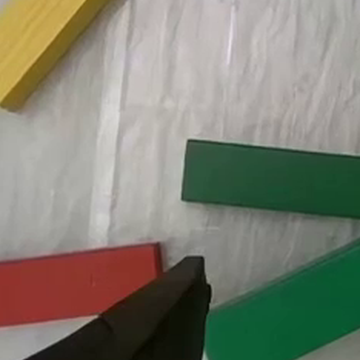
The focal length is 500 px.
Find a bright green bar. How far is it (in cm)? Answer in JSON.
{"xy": [308, 307], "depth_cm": 19.2}
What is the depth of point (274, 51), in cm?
21.0
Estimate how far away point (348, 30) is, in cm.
21.1
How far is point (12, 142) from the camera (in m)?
0.207
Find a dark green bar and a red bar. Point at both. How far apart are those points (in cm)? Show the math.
Dark green bar: at (277, 177), depth ~ 19.4 cm
Red bar: at (62, 285), depth ~ 19.1 cm
Offset across the image ~ 9.3 cm
Depth offset = 19.4 - 19.1 = 0.3 cm
Total distance = sqrt(offset across the image**2 + depth offset**2) = sqrt(9.3**2 + 0.3**2) = 9.3 cm
